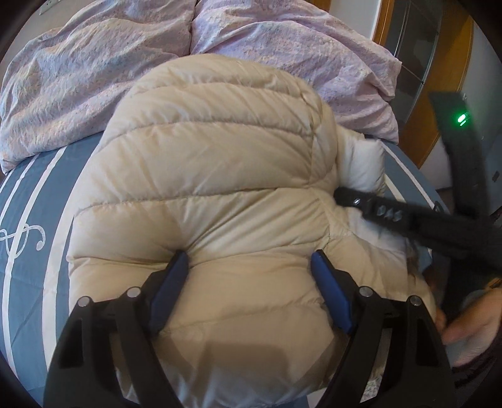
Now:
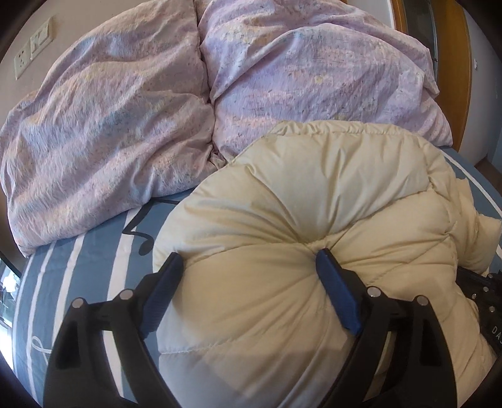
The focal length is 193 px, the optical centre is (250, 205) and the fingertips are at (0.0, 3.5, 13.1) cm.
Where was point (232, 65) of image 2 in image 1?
[208, 39]
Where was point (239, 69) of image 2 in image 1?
[211, 43]
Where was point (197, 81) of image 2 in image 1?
[182, 46]
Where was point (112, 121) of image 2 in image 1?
[115, 62]
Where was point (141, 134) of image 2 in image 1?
[132, 75]
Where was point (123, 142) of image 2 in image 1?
[117, 79]
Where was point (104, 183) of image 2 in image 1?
[96, 105]
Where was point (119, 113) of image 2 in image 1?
[122, 57]
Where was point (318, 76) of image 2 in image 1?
[266, 56]
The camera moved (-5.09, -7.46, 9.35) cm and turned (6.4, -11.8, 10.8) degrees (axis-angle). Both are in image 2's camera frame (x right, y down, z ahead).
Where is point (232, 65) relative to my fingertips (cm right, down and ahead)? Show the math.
Match in image 1: (208, 39)
Lens distortion: too large to triangulate
Depth by eye ~ 21.1 cm
Right of the camera ~ -2.4 cm
Down from the camera ~ -18.9 cm
From the fingertips = (right, down, depth) - fingertips = (-2.4, -18.9, 21.1) - (0.0, 3.5, 13.1) = (-2.4, -22.4, 8.0) cm
Would the fingertips close on that exact spot? no
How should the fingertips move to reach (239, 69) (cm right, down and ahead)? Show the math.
Match in image 1: (211, 43)
Lens distortion: too large to triangulate
Depth by eye ~ 21.0 cm
Right of the camera ~ -1.4 cm
Down from the camera ~ -17.9 cm
From the fingertips = (right, down, depth) - fingertips = (-1.4, -17.9, 21.0) - (0.0, 3.5, 13.1) = (-1.4, -21.4, 7.9) cm
Would the fingertips close on that exact spot? no
